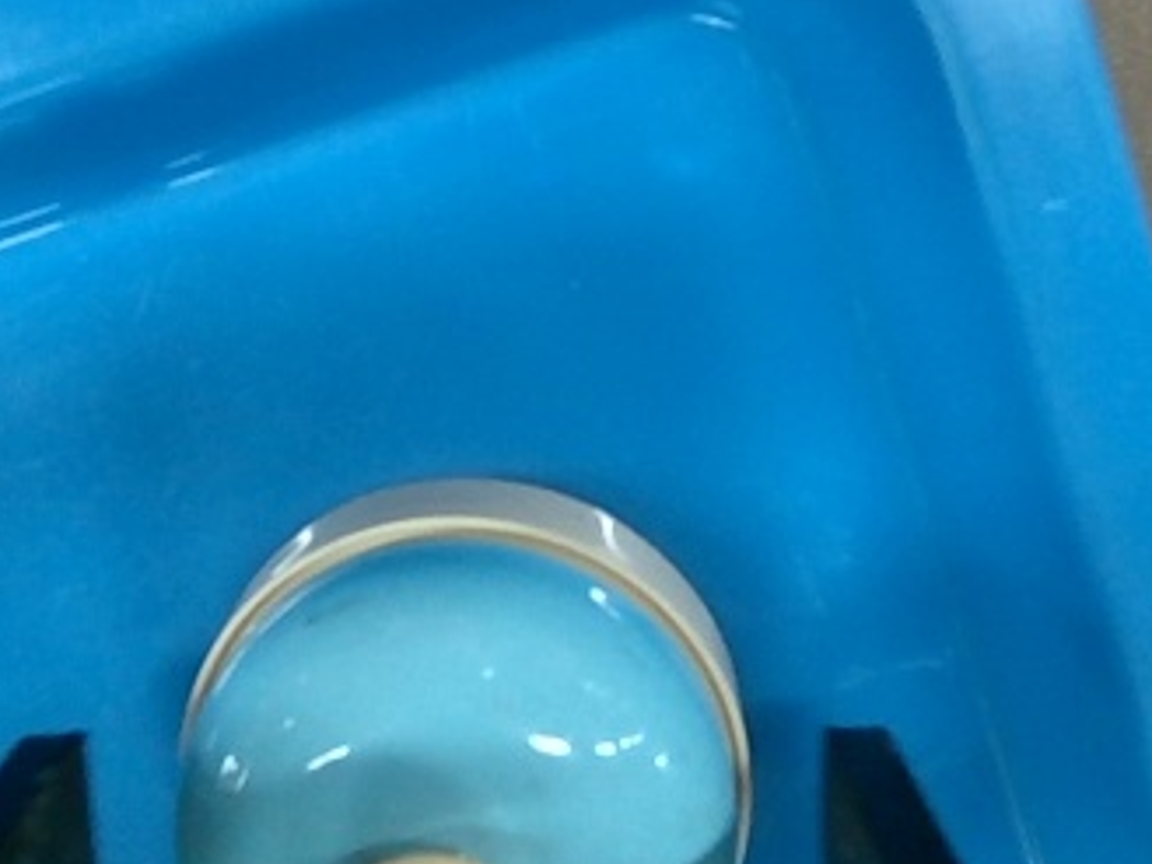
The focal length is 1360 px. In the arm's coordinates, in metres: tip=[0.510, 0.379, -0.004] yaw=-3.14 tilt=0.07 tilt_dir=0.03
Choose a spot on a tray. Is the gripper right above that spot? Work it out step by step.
Tray: at (618, 127)
Going straight down, the gripper lands at: (454, 764)
Error right in the image ≈ 0.020 m
Error up in the image ≈ 0.076 m
Image right, in the arm's axes = (cos(yaw), sin(yaw)) = (cos(-3.14), sin(-3.14)) = (-1.000, -0.002)
Image up, in the arm's axes = (-sin(yaw), cos(yaw)) = (0.002, -1.000)
Move = error right · image right + error up · image up = 0.020 · (-1.000, -0.002) + 0.076 · (0.002, -1.000) = (-0.020, -0.076) m
Target = tip + move = (0.510, 0.379) + (-0.020, -0.076) = (0.490, 0.303) m
Length of the move = √((-0.020)² + (-0.076)²) = 0.079 m
Lined up (within 0.02 m)? 0.079 ≥ 0.02, so no
